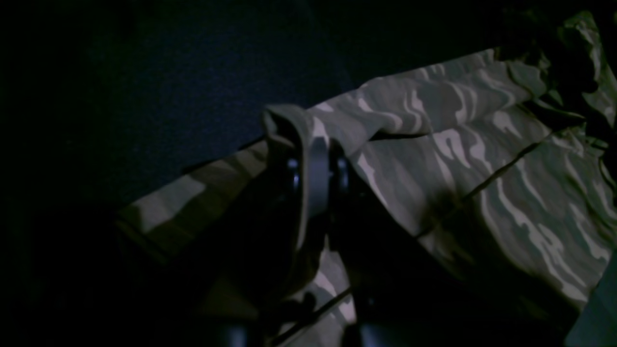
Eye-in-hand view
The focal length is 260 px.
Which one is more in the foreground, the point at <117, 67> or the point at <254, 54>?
The point at <117, 67>, it seems.
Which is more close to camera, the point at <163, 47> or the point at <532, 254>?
The point at <163, 47> is closer to the camera.
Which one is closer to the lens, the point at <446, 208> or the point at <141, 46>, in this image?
The point at <141, 46> sits closer.
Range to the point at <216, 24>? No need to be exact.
The depth is 21cm.
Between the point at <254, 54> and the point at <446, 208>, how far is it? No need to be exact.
It's about 20cm.
